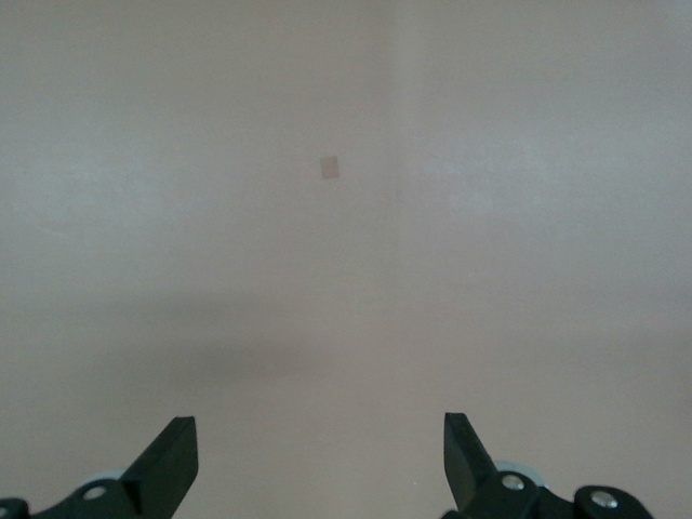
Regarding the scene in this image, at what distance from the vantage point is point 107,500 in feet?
0.331

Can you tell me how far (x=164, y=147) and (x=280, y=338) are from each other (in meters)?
0.309

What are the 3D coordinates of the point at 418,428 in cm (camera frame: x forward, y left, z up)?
(60.5, -10.1, -23.8)

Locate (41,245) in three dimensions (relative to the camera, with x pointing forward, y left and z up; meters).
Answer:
(0.585, 0.434, 0.026)

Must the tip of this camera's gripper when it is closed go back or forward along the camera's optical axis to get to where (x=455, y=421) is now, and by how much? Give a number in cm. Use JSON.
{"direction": "back", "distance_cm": 2.0}

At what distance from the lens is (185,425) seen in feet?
0.482

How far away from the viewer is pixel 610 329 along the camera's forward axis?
58.9cm

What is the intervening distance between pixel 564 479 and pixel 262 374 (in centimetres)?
46.9

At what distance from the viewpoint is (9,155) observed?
574mm

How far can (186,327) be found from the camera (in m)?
0.595

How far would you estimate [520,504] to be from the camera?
3.96 inches

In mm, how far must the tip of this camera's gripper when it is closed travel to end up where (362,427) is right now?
476

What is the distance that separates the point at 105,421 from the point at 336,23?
0.650 metres

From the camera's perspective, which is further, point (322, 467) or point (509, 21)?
point (322, 467)

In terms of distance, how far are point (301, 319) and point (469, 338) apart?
0.240 metres

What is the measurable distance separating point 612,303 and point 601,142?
224 millimetres

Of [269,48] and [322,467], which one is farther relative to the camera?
[322,467]

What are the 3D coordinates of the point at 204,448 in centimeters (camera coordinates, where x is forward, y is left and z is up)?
(61.1, 21.2, -27.0)

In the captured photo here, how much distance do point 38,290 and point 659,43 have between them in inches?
36.02

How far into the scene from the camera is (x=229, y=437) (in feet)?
1.999

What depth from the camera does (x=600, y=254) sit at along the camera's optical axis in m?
0.579

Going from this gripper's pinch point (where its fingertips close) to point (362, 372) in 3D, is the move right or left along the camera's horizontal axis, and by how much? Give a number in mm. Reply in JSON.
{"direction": "right", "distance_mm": 29}

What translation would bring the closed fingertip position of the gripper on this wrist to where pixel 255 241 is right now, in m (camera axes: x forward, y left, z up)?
(0.419, 0.120, 0.094)

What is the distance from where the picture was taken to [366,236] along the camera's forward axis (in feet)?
1.907

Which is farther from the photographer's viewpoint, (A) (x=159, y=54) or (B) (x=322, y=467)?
(B) (x=322, y=467)
